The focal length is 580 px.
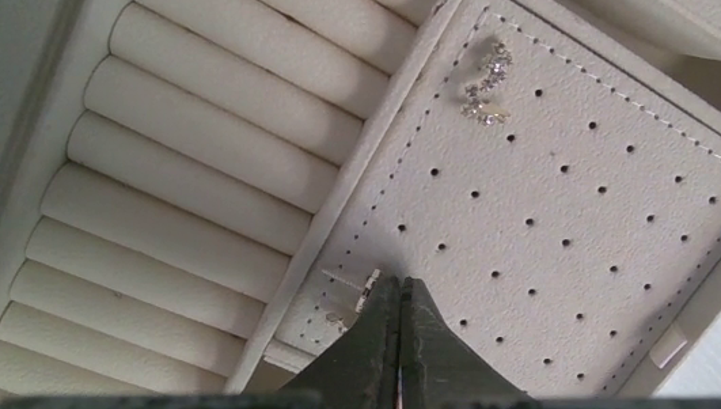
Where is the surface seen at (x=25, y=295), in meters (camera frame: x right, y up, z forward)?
(-0.084, -0.023, 0.153)

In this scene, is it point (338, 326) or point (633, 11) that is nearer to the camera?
point (633, 11)

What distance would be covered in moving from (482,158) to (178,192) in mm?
75

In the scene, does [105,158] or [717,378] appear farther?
[717,378]

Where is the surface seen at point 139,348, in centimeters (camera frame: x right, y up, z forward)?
(-5.9, -3.9, 16.1)

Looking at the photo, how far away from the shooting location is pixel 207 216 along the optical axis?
14.9 cm

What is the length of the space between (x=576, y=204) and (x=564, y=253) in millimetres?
14

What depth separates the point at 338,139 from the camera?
143 mm

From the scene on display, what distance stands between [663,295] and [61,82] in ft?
0.517

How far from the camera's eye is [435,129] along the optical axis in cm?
13.8

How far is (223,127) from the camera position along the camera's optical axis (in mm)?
142

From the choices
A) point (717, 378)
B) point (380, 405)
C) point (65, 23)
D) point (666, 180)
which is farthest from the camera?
point (717, 378)

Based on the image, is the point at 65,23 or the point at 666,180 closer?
the point at 65,23

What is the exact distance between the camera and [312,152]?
0.480ft

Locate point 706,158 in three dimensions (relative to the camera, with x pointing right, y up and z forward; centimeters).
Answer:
(8.8, 1.2, 14.2)

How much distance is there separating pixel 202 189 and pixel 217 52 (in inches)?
1.30

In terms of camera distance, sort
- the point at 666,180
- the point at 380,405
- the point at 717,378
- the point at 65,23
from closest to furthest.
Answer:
1. the point at 380,405
2. the point at 65,23
3. the point at 666,180
4. the point at 717,378

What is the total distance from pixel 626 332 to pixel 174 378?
0.127 meters

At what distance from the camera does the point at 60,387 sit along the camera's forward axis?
162 millimetres

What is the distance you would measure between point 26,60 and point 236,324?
7.9 centimetres

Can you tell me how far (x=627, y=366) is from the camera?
162mm

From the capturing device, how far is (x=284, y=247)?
15.1 cm

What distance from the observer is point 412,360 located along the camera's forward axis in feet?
0.297
